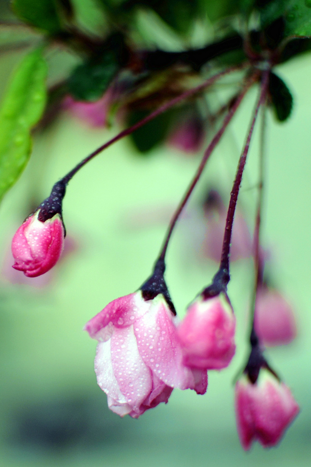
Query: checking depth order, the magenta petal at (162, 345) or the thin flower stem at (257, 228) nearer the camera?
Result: the magenta petal
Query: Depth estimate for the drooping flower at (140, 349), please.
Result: around 9.6 cm
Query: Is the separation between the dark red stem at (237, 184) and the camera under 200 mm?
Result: yes
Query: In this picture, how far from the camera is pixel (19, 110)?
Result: around 11.6 cm
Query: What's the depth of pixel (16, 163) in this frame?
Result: around 10.8 cm
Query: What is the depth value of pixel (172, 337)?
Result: around 9.7 cm
